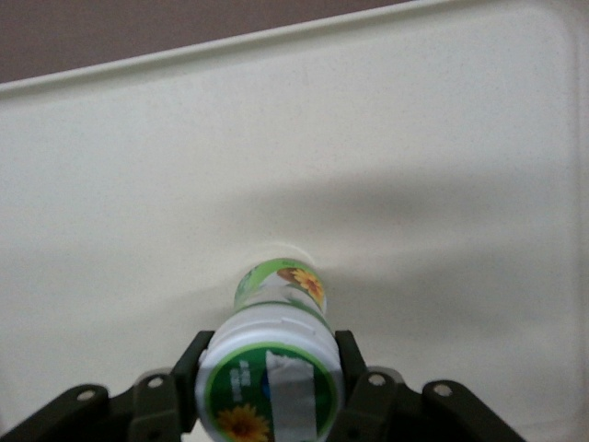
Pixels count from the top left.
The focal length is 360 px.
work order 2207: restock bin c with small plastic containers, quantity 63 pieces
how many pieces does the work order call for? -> it calls for 63 pieces.
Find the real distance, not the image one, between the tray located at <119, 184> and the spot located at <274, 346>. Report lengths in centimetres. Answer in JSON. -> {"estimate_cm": 13.2}
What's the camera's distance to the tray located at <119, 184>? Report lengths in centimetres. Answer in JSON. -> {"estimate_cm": 19.2}
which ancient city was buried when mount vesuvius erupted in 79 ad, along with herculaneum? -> pompeii
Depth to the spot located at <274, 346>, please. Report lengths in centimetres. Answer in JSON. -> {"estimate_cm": 11.6}
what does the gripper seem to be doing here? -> picking up or placing a small container
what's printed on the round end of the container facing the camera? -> it has a yellow-orange flower and some light lettering on a dark green background.
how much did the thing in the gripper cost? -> i can't tell the price from a photo.
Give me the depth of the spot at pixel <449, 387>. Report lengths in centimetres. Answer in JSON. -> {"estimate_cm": 9.8}
